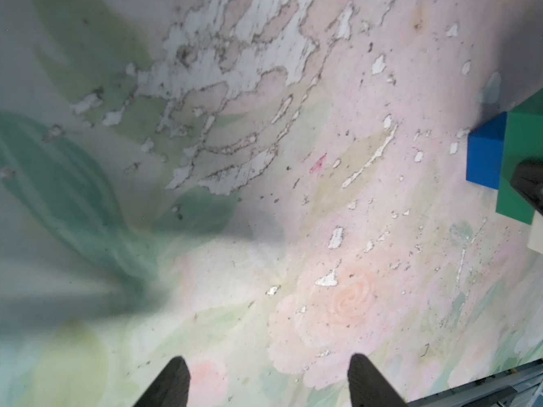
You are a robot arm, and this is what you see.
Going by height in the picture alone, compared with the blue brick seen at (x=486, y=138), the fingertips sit lower.
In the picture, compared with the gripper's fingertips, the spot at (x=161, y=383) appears lower.
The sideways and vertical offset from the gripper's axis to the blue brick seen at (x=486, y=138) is 12.6 cm right and 4.8 cm up.
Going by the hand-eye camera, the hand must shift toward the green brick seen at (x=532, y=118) up.
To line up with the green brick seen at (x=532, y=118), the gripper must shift right.
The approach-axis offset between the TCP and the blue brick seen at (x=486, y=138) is 9.4 cm.
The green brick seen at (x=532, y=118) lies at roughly 13.2 cm from the camera.
